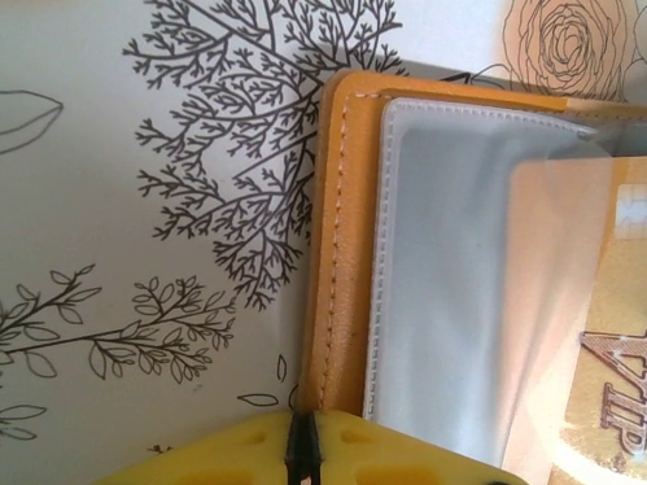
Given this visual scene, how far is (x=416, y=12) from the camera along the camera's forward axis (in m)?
0.090

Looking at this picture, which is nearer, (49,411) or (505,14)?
(49,411)

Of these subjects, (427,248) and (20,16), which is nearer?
(20,16)

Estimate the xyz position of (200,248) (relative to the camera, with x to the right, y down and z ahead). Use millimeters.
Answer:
(-20, 1, 79)

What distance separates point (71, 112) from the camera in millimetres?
67

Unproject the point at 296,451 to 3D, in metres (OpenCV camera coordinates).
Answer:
(-0.004, 0.032, 0.077)

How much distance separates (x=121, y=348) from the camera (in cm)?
7.6

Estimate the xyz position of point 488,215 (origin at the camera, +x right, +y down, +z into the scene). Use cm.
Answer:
(3.0, -0.5, 9.6)

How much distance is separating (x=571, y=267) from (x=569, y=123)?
0.029 metres

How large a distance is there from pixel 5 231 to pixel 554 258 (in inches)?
3.82

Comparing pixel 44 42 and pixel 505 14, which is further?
pixel 505 14

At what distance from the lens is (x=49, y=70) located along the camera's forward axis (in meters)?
0.065

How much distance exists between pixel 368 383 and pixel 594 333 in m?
0.055

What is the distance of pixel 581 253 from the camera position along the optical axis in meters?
0.105

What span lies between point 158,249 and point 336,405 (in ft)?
0.141

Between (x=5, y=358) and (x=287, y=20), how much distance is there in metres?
0.066

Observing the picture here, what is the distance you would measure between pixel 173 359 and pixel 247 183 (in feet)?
0.101

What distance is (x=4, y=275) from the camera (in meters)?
0.067

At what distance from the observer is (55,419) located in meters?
0.073

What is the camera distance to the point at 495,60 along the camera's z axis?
10.0cm

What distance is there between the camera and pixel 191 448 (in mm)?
73
